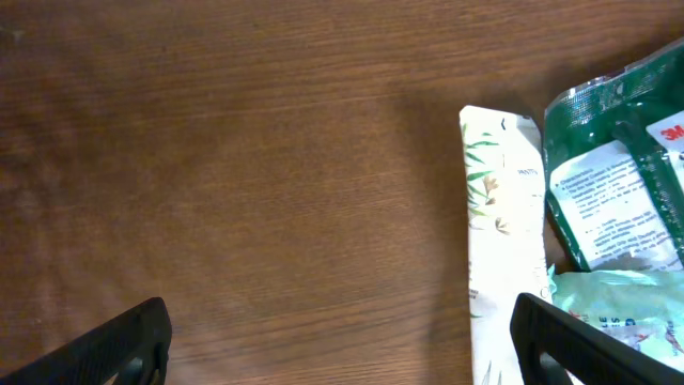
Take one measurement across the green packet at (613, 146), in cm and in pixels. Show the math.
Real size ≈ 12.5 cm
Edge pixels: (613, 74), (613, 268)
Size in pixels = 268 − 74 = 194 px
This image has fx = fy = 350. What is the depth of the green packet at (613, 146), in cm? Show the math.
Depth = focal length × real size / size in pixels = 350 × 12.5 / 194 = 22.6 cm
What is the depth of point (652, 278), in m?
0.207
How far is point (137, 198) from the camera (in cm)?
24.0
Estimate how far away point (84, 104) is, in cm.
24.4
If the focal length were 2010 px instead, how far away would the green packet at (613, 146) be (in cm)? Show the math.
Depth = focal length × real size / size in pixels = 2010 × 12.5 / 194 = 129.5 cm
